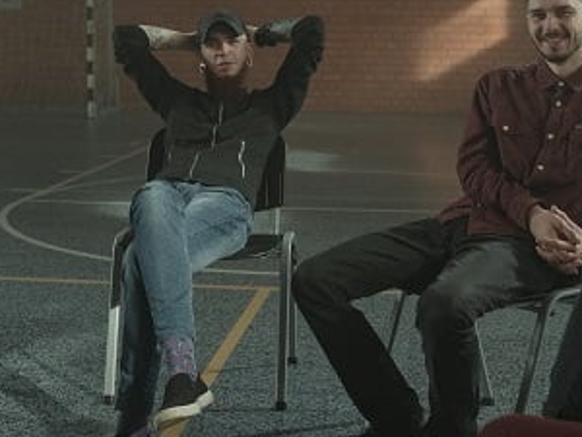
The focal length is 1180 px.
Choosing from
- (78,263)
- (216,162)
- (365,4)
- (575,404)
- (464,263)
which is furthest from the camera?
(365,4)

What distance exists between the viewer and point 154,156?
3970mm

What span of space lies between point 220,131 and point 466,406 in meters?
1.48

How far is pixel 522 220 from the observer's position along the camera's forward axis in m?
3.08

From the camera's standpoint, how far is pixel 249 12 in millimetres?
14651

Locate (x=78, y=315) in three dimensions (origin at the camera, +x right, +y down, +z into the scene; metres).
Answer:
(-0.83, 0.38, 4.67)

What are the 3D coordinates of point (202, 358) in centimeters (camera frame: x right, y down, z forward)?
(-30, 48, 411)

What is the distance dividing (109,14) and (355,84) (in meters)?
3.24

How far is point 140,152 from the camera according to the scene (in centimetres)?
1072

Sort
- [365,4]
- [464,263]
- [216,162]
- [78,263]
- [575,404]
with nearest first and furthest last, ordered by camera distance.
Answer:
[575,404] → [464,263] → [216,162] → [78,263] → [365,4]

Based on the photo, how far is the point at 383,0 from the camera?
14.5 meters

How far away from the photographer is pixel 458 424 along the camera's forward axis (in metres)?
2.80

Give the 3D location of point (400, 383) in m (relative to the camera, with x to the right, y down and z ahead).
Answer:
(0.28, 0.42, 3.05)

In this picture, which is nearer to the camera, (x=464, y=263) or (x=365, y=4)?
(x=464, y=263)

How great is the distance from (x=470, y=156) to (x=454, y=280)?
55cm

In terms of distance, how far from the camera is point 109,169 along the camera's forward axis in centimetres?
934

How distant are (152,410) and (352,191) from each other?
17.1 ft

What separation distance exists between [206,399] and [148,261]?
401 mm

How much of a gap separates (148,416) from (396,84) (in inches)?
472

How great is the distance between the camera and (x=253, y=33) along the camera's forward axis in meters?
4.26

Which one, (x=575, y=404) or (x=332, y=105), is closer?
(x=575, y=404)

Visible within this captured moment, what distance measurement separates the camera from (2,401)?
11.8ft

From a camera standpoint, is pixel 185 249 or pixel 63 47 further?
pixel 63 47
